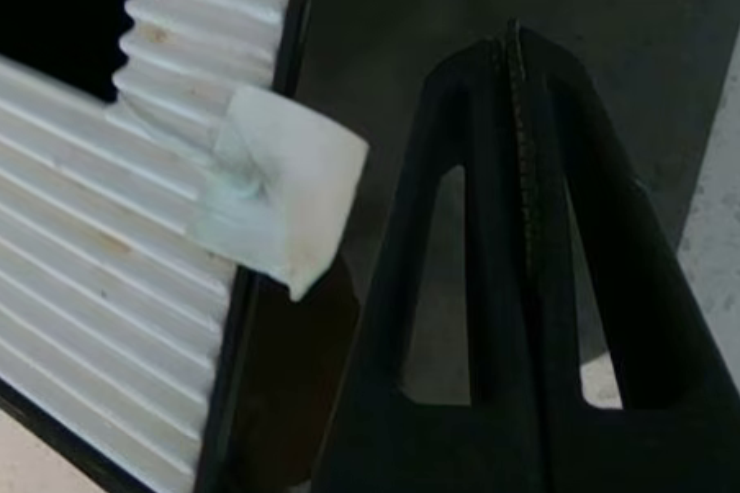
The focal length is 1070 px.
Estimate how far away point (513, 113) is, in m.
0.110
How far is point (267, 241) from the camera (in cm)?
12.8
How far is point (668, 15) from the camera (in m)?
0.212
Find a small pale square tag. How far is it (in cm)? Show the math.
Location: (279, 180)
Edge pixels: (241, 266), (310, 110)
Size in pixels = sqrt((310 - 241)^2 + (266 - 110)^2) = 171 px
True size: about 2.1 cm
Depth = focal length * true size / size in pixels = 1070 * 2.1 / 171 = 13.1 cm
